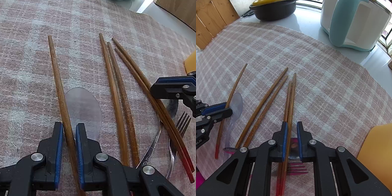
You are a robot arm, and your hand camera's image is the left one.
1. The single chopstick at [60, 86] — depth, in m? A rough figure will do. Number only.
0.14
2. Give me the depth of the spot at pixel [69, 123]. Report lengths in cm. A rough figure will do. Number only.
12
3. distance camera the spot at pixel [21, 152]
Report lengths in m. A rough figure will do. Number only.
0.10
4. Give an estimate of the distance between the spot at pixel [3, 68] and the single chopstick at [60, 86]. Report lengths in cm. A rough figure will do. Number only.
6
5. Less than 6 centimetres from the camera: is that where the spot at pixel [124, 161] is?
no
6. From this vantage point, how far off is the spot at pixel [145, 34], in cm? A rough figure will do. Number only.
24
